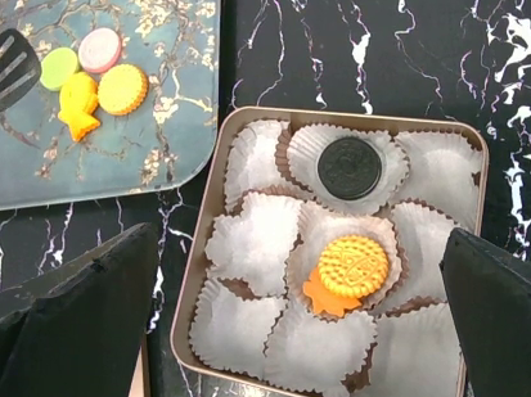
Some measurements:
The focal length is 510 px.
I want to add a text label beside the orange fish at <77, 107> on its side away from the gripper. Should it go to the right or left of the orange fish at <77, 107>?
left
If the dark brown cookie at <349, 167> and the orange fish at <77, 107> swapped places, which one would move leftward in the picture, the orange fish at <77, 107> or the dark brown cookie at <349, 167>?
the dark brown cookie
